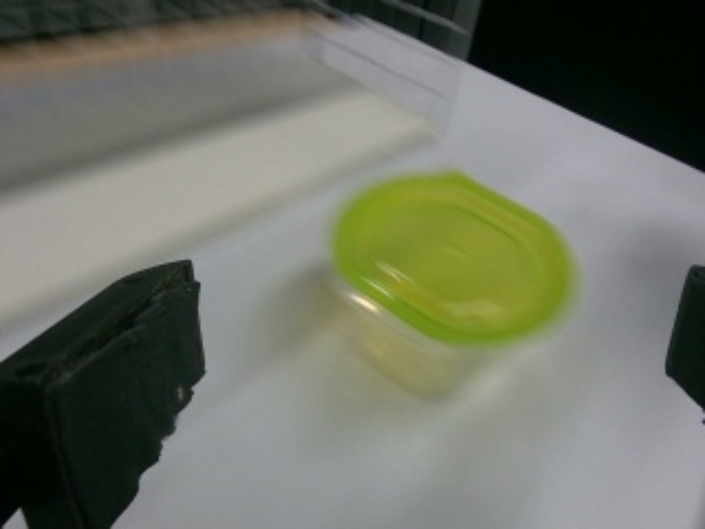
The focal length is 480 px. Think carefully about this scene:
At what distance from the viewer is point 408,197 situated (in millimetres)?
229

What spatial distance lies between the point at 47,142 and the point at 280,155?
135 millimetres

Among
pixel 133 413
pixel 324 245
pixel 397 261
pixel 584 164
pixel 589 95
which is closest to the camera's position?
pixel 133 413

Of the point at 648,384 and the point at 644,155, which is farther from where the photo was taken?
the point at 644,155

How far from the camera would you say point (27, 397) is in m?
0.056

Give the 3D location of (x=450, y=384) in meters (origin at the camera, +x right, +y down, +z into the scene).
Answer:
(0.047, 0.057, 0.224)

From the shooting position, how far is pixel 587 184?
0.378 meters

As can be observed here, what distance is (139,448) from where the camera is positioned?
0.072 m

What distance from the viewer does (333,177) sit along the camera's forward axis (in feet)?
1.061

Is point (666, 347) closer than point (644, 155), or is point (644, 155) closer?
point (666, 347)

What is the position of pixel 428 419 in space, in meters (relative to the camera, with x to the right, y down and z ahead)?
(0.034, 0.069, 0.209)

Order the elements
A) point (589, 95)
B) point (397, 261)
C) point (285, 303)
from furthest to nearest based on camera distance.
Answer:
point (589, 95)
point (285, 303)
point (397, 261)

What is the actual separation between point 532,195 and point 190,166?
0.792 feet

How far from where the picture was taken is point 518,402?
8.69 inches

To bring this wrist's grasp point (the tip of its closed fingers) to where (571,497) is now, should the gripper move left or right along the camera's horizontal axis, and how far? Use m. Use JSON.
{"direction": "right", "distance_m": 0.072}

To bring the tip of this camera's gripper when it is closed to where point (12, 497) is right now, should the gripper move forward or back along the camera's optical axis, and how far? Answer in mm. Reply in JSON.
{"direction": "back", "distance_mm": 53}

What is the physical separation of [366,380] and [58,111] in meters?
0.268

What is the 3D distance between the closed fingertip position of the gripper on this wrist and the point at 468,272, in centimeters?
11.1

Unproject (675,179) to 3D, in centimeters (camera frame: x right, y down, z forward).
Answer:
(28.9, -7.6, 40.5)

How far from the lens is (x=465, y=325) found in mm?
176

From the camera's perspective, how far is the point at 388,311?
0.561ft

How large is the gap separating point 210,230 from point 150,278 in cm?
19.5

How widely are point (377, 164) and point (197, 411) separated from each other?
21.9 centimetres

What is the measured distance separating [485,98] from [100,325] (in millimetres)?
479

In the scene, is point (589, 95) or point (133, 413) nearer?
point (133, 413)

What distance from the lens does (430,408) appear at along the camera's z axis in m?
0.213

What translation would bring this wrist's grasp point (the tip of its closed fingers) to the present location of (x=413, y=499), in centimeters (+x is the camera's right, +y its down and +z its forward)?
(0.5, 8.3, 7.1)
